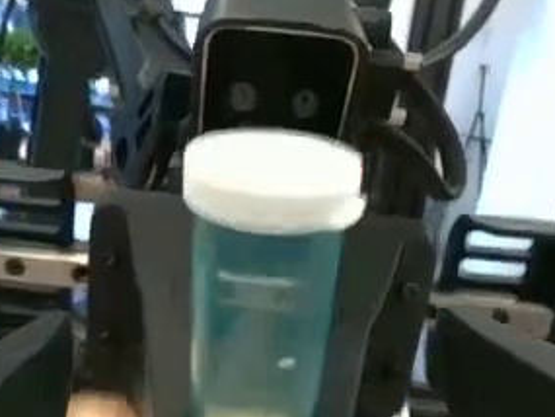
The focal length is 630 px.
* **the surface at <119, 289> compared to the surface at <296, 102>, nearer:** the surface at <119, 289>
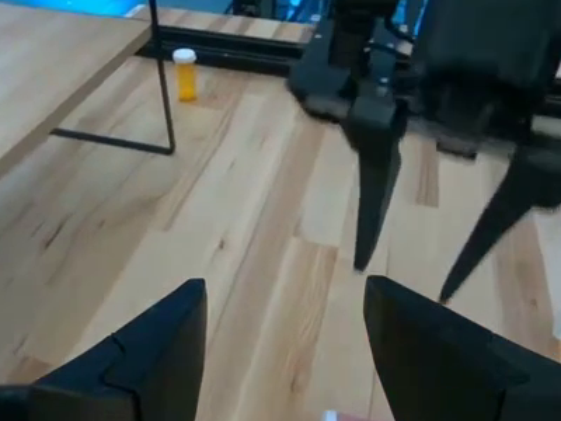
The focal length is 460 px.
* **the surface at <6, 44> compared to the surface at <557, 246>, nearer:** the surface at <6, 44>
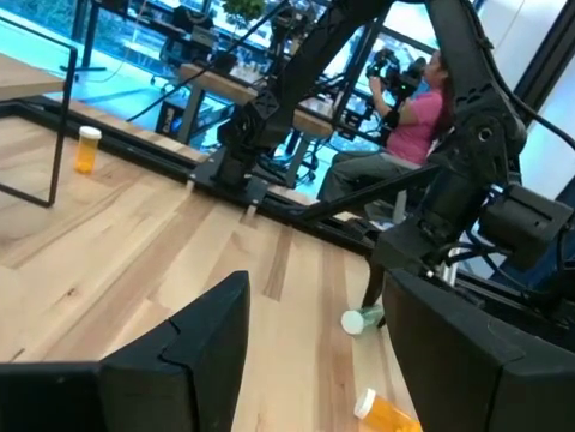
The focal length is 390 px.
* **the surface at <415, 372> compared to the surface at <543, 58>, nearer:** the surface at <415, 372>
